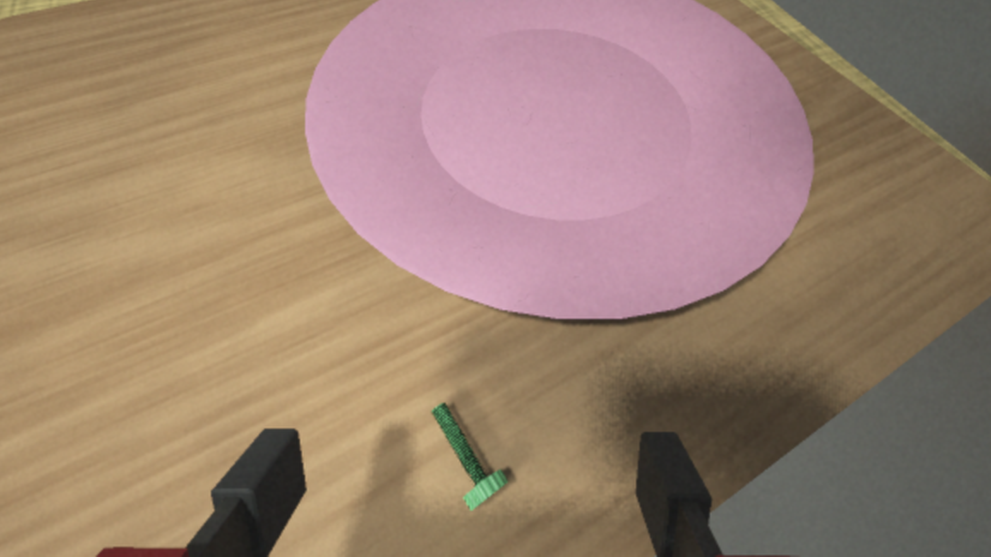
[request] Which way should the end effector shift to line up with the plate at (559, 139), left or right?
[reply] To reach the plate at (559, 139), the hand has to go right.
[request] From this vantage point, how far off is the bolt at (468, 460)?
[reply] In camera coordinates, the bolt at (468, 460) has a depth of 140 millimetres.
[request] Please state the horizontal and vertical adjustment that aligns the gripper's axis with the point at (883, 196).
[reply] Getting the TCP in line with the point at (883, 196) takes 197 millimetres to the right and 44 millimetres up.
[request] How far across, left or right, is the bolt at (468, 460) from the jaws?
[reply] To be in line with the bolt at (468, 460), the fingertips should slide 4 millimetres to the left.
